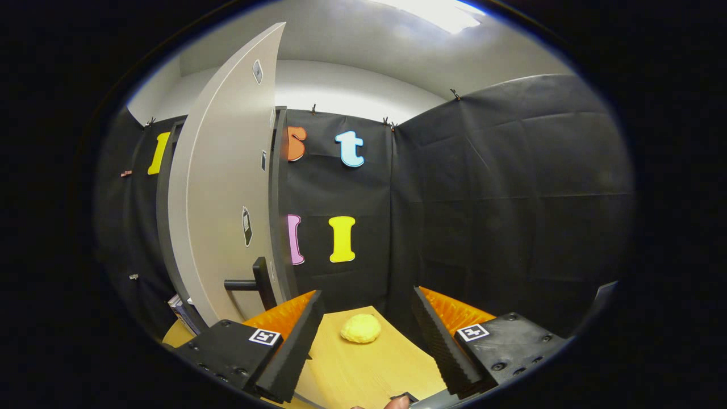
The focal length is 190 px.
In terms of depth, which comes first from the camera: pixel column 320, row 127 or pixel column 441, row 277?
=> pixel column 441, row 277
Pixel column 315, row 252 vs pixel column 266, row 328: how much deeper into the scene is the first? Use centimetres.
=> approximately 95.2 cm
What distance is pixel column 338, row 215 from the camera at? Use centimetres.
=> approximately 108.0 cm
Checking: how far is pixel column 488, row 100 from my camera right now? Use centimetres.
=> approximately 52.8 cm
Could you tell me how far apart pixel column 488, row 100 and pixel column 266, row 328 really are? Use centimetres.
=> approximately 98.5 cm
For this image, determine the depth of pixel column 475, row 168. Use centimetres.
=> approximately 66.2 cm
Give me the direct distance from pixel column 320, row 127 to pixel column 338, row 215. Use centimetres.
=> approximately 63.2 cm
